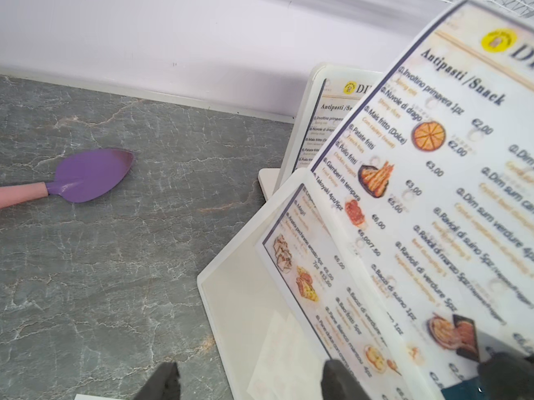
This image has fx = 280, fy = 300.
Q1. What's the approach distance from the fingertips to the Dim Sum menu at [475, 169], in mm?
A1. 70mm or so.

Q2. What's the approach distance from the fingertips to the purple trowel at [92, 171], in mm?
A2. 305mm or so.

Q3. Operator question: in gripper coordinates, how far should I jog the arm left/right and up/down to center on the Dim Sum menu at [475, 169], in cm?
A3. Move the gripper 11.3cm right and 4.8cm up.

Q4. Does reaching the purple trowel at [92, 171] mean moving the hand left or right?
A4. Left, that's it.

